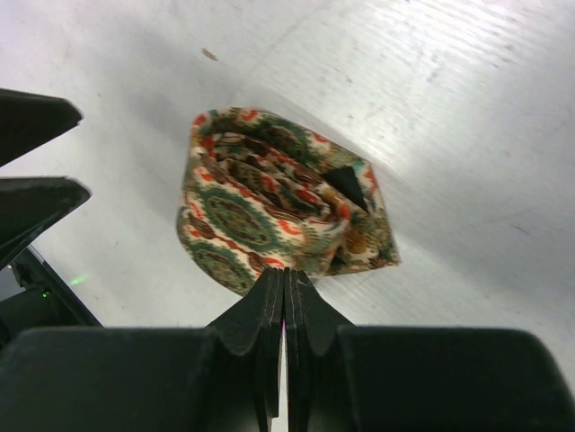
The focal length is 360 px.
Depth order question: does point [413, 196] come after point [110, 378] going away from the camera? True or false?
Answer: true
What's the range from the camera to point [443, 296] (cm)? Digits only.
Answer: 18
depth of point [228, 44]
Use cm. Digits only.
Answer: 20
Which of point [340, 92] and point [167, 191] is at the greater distance from the camera?
Answer: point [167, 191]
I'd like the distance from the camera to point [527, 57]. Use cm. Digits only.
Answer: 13
What's the as-the-crow-flies distance from point [167, 191] to point [443, 296] (cm)? Digits only.
Answer: 20
How far does point [413, 196] sit from point [340, 92] (cm)? Digits only.
Answer: 6
How distant is point [110, 378] from point [527, 57] (cm)? Digits only.
Answer: 16
